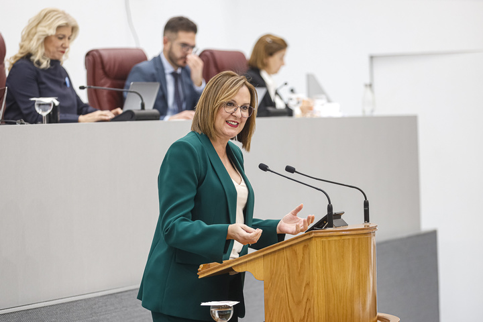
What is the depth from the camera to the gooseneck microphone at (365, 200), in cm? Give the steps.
Edges: (286, 165), (369, 220)
Real size parallel to the image plane: about 41.1 cm
Apparent size = sqrt((369 - 286)^2 + (220 - 165)^2) = 100 px
Focal length: about 1870 px
Distance from the camera = focal length * real size / apparent size = 1870 * 41.1 / 100 = 768.6 cm
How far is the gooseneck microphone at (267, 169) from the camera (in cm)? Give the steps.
Edges: (260, 163), (333, 225)
Real size parallel to the image plane: about 38.6 cm
Apparent size = sqrt((333 - 260)^2 + (225 - 163)^2) = 96 px
Distance from the camera = focal length * real size / apparent size = 1870 * 38.6 / 96 = 751.9 cm
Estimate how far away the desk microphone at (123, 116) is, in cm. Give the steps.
Edges: (79, 88), (159, 86)
Real size parallel to the image plane: about 38.7 cm
Apparent size = sqrt((159 - 79)^2 + (88 - 86)^2) = 80 px
Distance from the camera = focal length * real size / apparent size = 1870 * 38.7 / 80 = 904.6 cm
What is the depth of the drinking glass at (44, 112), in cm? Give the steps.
Edges: (44, 101), (44, 123)
Real size parallel to the image plane: about 10.8 cm
Apparent size = 123 - 101 = 22 px
Distance from the camera = focal length * real size / apparent size = 1870 * 10.8 / 22 = 918.0 cm
